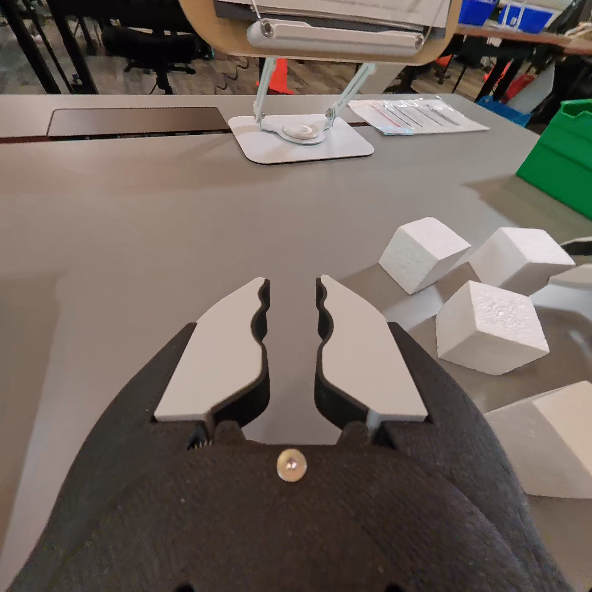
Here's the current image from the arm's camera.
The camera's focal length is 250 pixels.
the printed sheet near (413, 115) z distance from camera ... 22 in
pixel (307, 365) z distance from camera ... 8 in
pixel (578, 260) z distance from camera ... 12 in
pixel (217, 82) z distance from camera ... 103 in
pixel (442, 315) z distance from camera ... 9 in
pixel (524, 199) z distance from camera ... 15 in
more remote of pixel (273, 91) and pixel (237, 565) ... pixel (273, 91)
